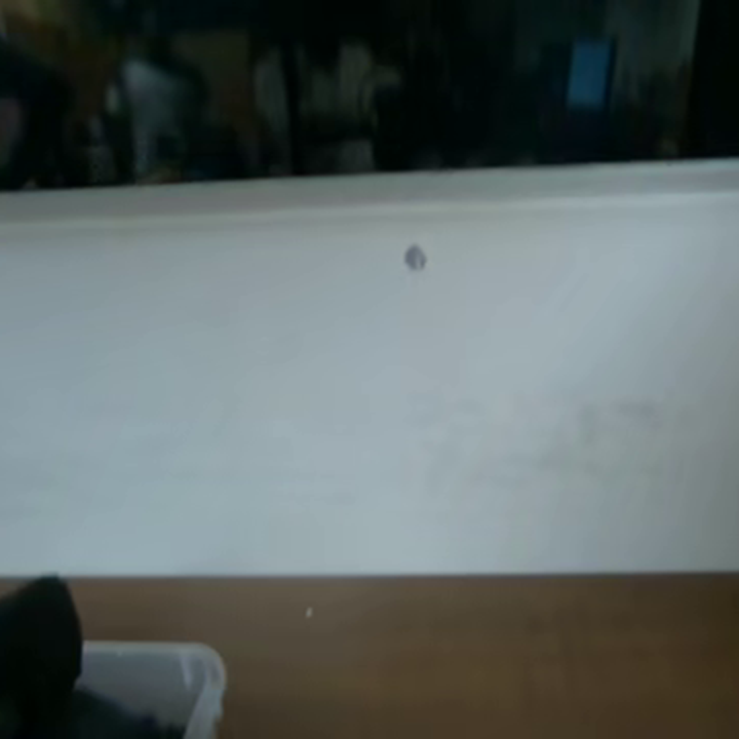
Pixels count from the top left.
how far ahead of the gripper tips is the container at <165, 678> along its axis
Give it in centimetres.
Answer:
23.7 centimetres.
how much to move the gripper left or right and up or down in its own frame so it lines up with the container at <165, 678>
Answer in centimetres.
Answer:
Left by 15.2 centimetres, down by 29.5 centimetres.
